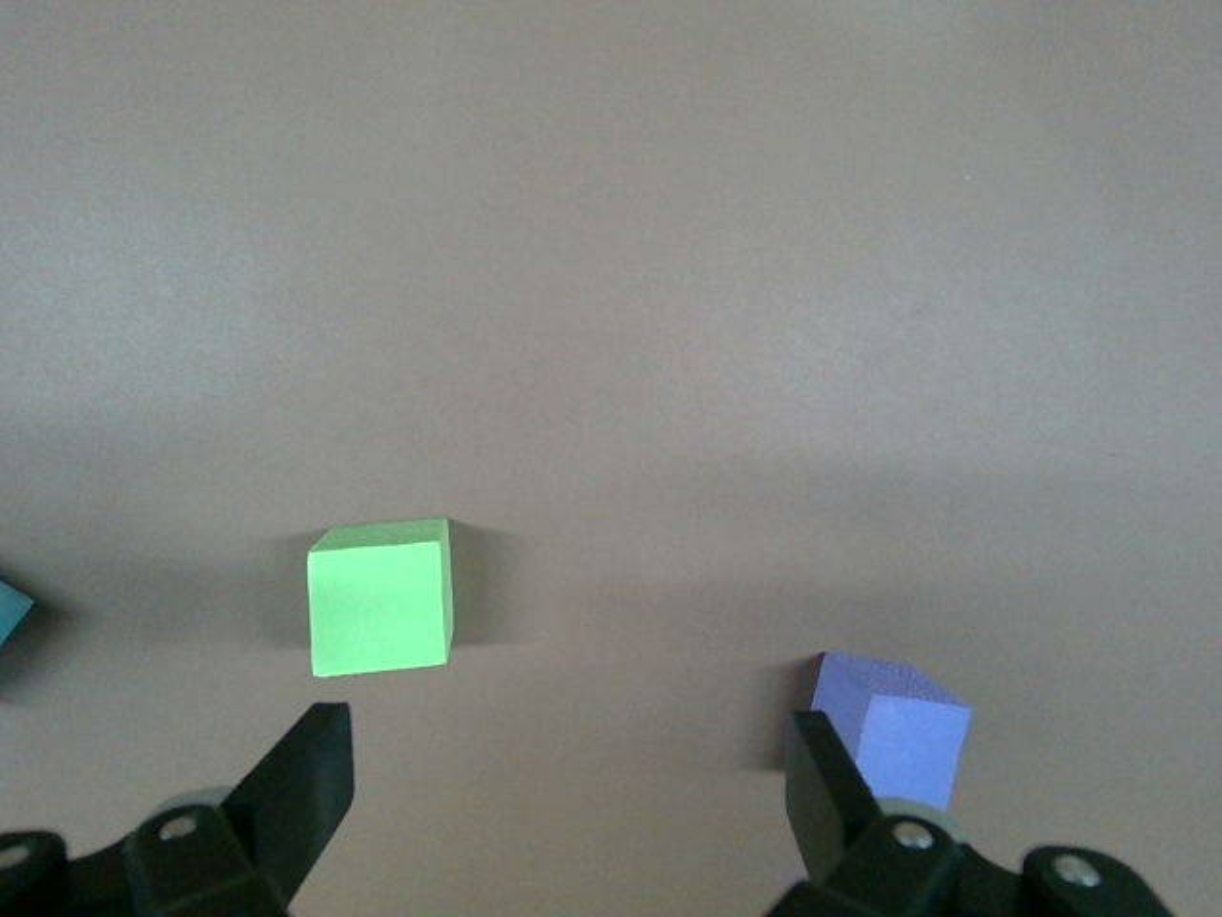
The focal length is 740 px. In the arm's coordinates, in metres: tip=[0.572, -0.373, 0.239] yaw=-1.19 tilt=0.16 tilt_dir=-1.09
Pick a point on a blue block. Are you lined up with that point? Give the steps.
Blue block: at (10, 621)
Spot straight below the gripper: (530, 550)
Offset right in the picture ~ -0.252 m
Offset up in the picture ~ -0.021 m
Picture right, in the arm's axes = (cos(yaw), sin(yaw)) = (cos(-1.19), sin(-1.19)) = (0.372, -0.928)
Picture up, in the arm's axes = (-sin(yaw), cos(yaw)) = (0.928, 0.372)
Move = offset right * picture right + offset up * picture up = -0.252 * (0.372, -0.928) + (-0.021) * (0.928, 0.372) = (-0.113, 0.226) m
New position = tip + move = (0.572, -0.373) + (-0.113, 0.226) = (0.459, -0.147) m
Distance to move = sqrt((-0.113)**2 + 0.226**2) = 0.253 m
Lined up (within 0.02 m)? 0.253 >= 0.02, so no
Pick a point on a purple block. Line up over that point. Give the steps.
Purple block: at (900, 734)
Spot straight below the gripper: (530, 550)
Offset right in the picture ~ 0.186 m
Offset up in the picture ~ -0.095 m
Picture right, in the arm's axes = (cos(yaw), sin(yaw)) = (cos(-1.19), sin(-1.19)) = (0.372, -0.928)
Picture up, in the arm's axes = (-sin(yaw), cos(yaw)) = (0.928, 0.372)
Move = offset right * picture right + offset up * picture up = 0.186 * (0.372, -0.928) + (-0.095) * (0.928, 0.372) = (-0.019, -0.208) m
New position = tip + move = (0.572, -0.373) + (-0.019, -0.208) = (0.553, -0.581) m
Distance to move = sqrt((-0.019)**2 + (-0.208)**2) = 0.209 m
Lined up before moving (within 0.02 m)? 0.209 >= 0.02, so no
